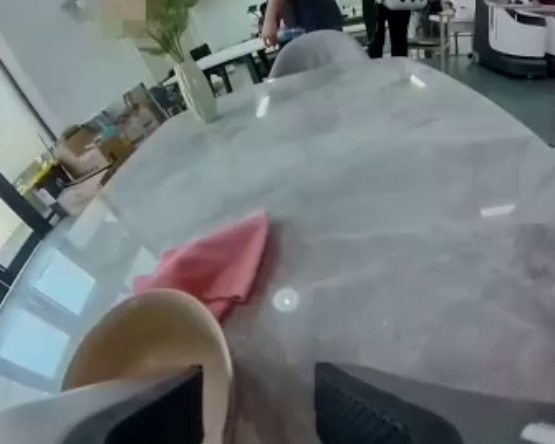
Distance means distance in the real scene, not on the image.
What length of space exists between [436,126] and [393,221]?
17.5cm

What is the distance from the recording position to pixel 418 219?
193mm

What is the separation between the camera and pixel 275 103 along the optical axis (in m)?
0.481

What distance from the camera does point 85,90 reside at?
2.761 m

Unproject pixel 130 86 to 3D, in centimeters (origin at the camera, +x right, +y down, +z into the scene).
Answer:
(-246.0, -235.6, 363.4)

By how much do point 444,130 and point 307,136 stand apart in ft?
0.583

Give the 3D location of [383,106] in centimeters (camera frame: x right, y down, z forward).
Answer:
(15.9, -17.4, 34.8)

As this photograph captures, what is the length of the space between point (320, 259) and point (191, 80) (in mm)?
459

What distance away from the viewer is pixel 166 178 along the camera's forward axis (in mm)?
415

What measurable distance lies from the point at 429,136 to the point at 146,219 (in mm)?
391

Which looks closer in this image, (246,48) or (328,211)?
(328,211)

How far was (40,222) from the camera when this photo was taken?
7.393 ft

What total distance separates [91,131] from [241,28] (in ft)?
15.287

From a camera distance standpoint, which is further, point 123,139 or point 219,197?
point 123,139

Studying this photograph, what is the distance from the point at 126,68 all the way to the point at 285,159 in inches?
191.87

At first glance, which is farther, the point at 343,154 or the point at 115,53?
the point at 115,53

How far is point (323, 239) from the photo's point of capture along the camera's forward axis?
0.208 metres

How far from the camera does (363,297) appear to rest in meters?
0.162

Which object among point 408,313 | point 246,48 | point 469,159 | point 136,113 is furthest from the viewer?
point 136,113

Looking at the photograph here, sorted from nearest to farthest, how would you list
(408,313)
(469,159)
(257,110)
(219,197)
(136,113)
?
(408,313) < (469,159) < (219,197) < (257,110) < (136,113)

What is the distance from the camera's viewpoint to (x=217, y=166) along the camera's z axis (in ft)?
1.213

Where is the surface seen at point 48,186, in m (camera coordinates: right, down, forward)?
(-2.599, -0.466, 2.235)

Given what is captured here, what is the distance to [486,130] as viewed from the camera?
0.249m
